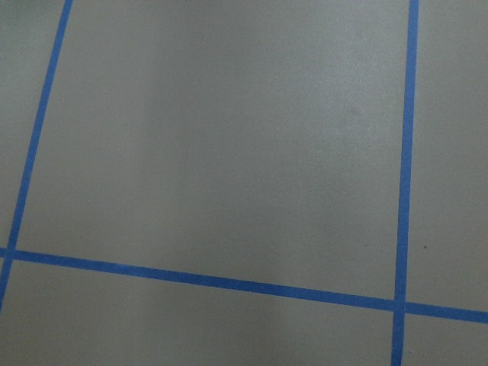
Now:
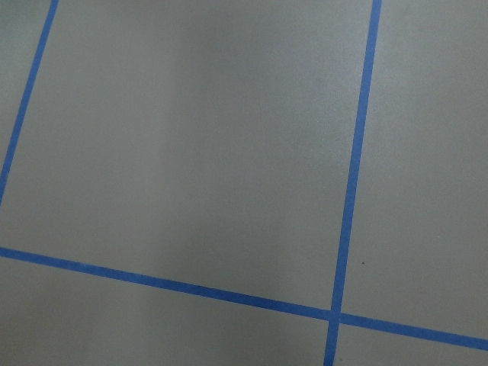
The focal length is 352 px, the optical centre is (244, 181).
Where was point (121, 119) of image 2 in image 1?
[151, 109]
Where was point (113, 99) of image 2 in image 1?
[142, 88]
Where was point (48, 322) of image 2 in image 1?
[85, 330]
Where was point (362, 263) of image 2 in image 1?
[424, 247]
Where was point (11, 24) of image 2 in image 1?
[27, 17]
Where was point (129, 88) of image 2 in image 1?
[157, 76]
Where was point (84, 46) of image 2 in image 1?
[106, 35]
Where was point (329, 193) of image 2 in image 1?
[382, 174]
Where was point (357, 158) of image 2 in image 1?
[409, 136]
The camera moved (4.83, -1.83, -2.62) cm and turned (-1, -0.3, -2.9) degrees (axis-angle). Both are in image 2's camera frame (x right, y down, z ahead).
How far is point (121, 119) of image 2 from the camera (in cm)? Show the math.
Same point in image 1: (151, 109)
Lens distortion: small
With the camera's turn undone = (151, 109) rotated by (1, 0.3, 2.9) degrees = (157, 98)
Disparity in x = 157 - 121 = 36 px
Pixels from centre = 157 - 244 = -87 px
Depth = (focal length * move right - pixels from centre * move ahead) / disparity = (352 * 4.83 - (-87) * (-2.62)) / 36 = (1700.16 - 227.94) / 36 = 1472.22 / 36 = 40.9 cm
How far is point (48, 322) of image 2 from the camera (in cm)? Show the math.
Same point in image 1: (85, 330)
Lens distortion: small
With the camera's turn undone = (85, 330) rotated by (1, 0.3, 2.9) degrees = (81, 314)
Disparity in x = 81 - 48 = 33 px
Pixels from centre = 81 - 244 = -163 px
Depth = (focal length * move right - pixels from centre * move ahead) / disparity = (352 * 4.83 - (-163) * (-2.62)) / 33 = (1700.16 - 427.06) / 33 = 1273.1 / 33 = 38.6 cm
